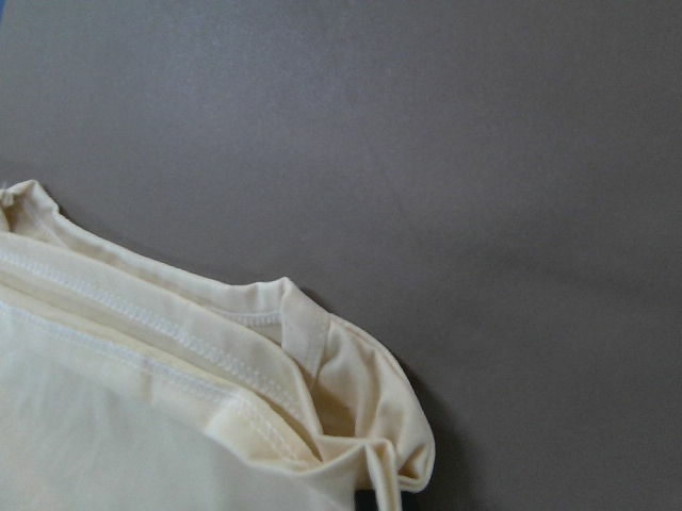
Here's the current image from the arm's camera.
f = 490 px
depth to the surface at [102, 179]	22.1 centimetres.
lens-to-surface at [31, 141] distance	23.4 centimetres.
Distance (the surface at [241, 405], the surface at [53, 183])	14.1 centimetres.
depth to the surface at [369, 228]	17.4 centimetres.
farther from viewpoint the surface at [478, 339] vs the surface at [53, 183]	The surface at [53, 183].
